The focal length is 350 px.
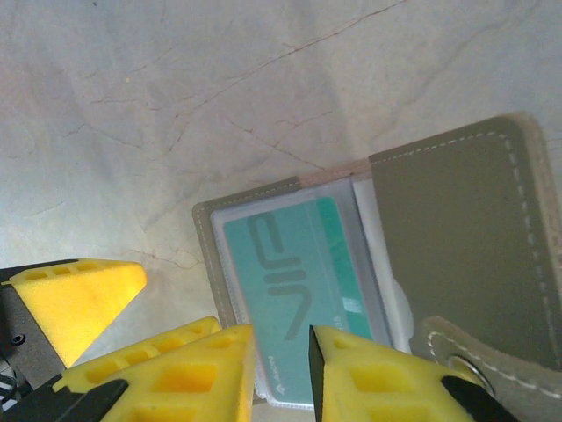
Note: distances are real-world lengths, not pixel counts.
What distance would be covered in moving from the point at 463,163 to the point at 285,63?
8.1 centimetres

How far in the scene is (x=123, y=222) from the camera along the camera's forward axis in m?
0.228

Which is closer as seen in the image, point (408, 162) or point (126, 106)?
point (408, 162)

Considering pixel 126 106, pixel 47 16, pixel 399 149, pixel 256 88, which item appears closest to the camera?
pixel 399 149

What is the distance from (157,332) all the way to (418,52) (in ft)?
0.715

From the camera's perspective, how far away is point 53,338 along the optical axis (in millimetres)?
174

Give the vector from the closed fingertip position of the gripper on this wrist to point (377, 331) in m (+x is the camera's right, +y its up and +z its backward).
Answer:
(0.035, -0.008, -0.032)

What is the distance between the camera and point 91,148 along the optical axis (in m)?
0.233

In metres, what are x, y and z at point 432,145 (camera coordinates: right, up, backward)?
(0.051, 0.022, -0.113)

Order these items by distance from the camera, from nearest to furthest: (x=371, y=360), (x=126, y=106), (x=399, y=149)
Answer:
1. (x=371, y=360)
2. (x=399, y=149)
3. (x=126, y=106)

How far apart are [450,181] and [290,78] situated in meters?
0.076

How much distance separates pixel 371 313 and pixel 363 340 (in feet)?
0.159

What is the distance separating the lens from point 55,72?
0.789ft

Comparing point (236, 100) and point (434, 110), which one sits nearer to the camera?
point (434, 110)

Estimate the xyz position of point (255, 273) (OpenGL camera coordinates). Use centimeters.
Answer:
(-0.9, -2.6, -14.8)

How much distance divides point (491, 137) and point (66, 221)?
0.292 m

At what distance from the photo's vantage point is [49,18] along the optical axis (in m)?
0.232

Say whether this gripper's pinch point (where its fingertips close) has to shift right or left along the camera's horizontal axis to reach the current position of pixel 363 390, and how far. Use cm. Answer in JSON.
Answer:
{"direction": "right", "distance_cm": 1.7}

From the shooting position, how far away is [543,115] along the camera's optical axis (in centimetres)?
9.8

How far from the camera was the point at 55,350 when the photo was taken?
0.176m

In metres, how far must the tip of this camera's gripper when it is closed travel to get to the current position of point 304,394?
0.075

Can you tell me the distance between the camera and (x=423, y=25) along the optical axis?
11.0 centimetres

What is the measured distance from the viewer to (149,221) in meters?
0.212

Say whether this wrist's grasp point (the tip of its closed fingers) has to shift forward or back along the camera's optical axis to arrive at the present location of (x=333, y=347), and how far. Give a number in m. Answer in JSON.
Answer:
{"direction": "back", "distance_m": 0.017}

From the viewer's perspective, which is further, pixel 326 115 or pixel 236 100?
pixel 236 100

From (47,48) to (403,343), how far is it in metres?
0.288

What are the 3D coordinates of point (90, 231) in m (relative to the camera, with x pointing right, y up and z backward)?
(-0.139, -0.014, -0.256)
